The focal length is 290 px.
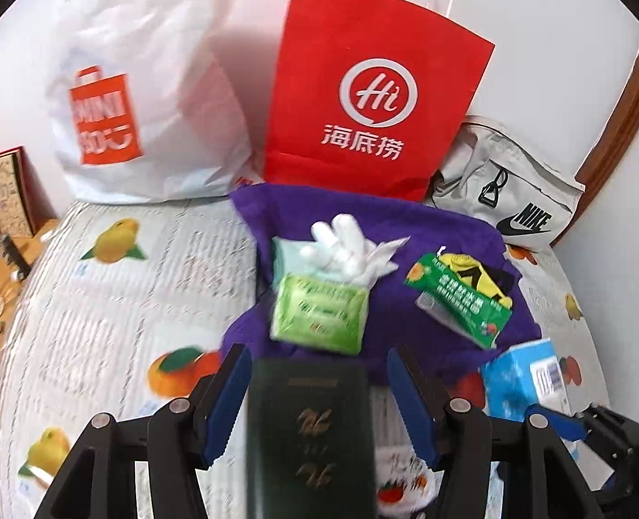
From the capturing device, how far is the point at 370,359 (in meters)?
0.208

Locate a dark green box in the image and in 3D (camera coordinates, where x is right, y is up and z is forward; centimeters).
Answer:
(310,446), at (-0.5, -10.5, 13.6)

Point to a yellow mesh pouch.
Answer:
(477, 275)

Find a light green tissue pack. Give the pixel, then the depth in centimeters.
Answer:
(319, 311), 21.4 centimeters

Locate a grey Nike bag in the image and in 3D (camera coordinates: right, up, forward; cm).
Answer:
(510, 196), at (29.1, 10.1, 35.8)

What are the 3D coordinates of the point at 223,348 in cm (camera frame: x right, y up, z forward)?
(-7.2, -6.6, 19.6)

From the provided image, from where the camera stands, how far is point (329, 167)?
34.7 cm

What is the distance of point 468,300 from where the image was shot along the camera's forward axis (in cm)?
27.9

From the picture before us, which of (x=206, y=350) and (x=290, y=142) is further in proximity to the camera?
(x=290, y=142)

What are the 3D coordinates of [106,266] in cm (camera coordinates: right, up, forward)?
(-22.1, -0.4, 23.6)

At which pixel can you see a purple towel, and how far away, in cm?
(417, 233), 36.7 cm

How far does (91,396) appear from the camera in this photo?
158 mm

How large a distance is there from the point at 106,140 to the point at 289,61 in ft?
0.651

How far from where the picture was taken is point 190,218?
0.985 feet

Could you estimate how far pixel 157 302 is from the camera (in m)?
0.230

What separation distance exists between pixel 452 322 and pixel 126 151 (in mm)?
375

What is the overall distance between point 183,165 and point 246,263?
124 millimetres

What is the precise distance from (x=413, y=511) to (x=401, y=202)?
343 millimetres

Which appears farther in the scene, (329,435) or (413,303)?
(413,303)

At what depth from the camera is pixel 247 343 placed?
0.193 meters

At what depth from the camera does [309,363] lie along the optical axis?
0.169 metres

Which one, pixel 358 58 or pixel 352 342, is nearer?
pixel 352 342

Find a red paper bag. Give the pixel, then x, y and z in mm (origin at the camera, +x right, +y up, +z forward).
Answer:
(370, 84), at (55, 189, 262)
